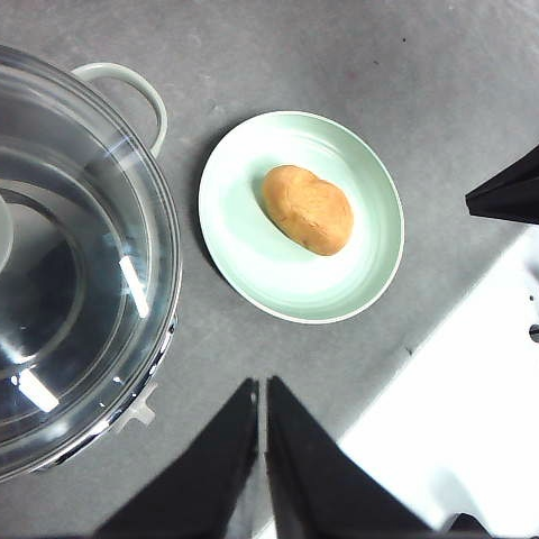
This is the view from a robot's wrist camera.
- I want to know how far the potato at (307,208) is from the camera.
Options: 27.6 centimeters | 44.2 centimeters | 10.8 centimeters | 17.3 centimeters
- 44.2 centimeters
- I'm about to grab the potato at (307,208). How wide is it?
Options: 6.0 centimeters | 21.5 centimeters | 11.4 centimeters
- 6.0 centimeters
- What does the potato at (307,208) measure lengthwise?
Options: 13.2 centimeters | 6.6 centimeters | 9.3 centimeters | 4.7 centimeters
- 9.3 centimeters
